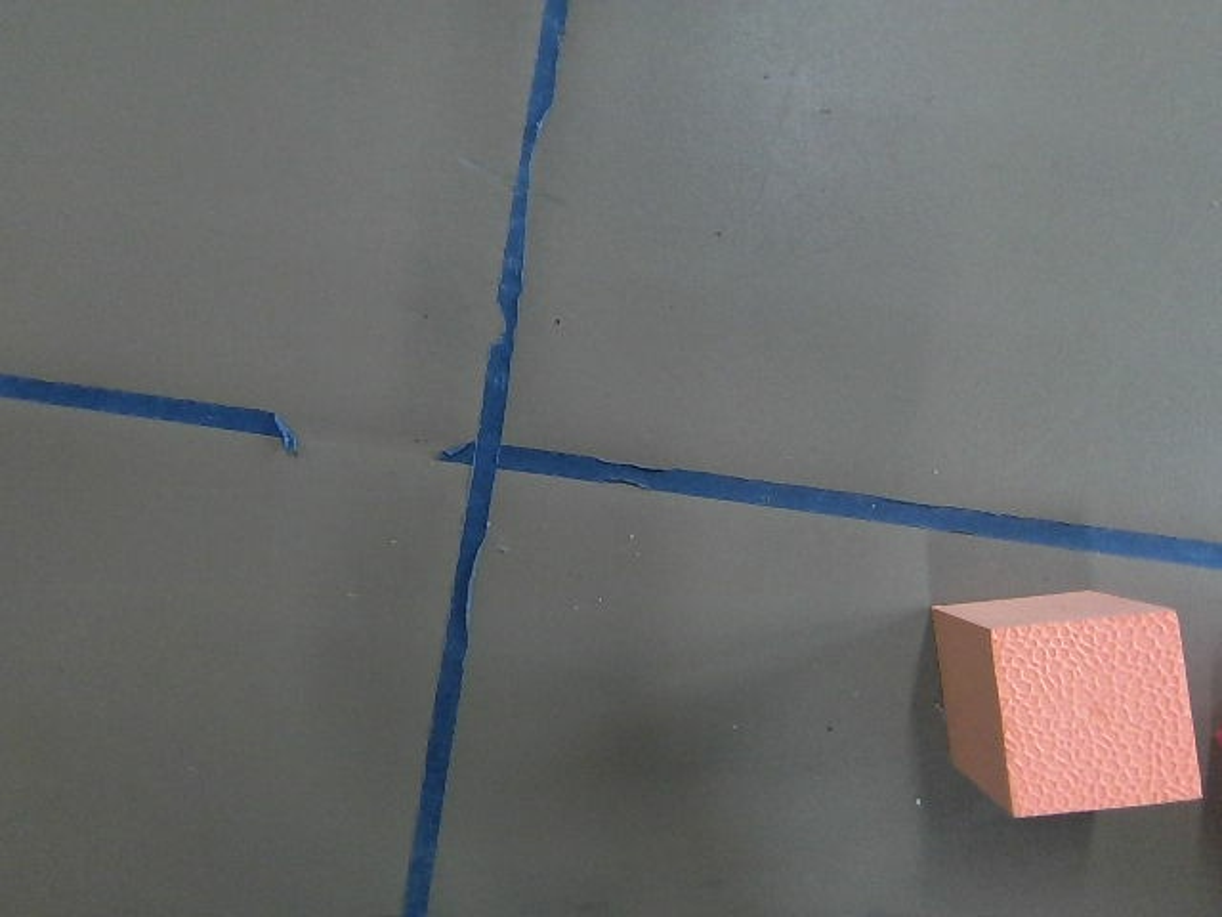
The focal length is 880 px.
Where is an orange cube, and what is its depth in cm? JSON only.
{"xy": [1062, 686], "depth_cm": 27.9}
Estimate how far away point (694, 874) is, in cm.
34.3
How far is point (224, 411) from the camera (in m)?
0.36
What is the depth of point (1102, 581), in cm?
33.7
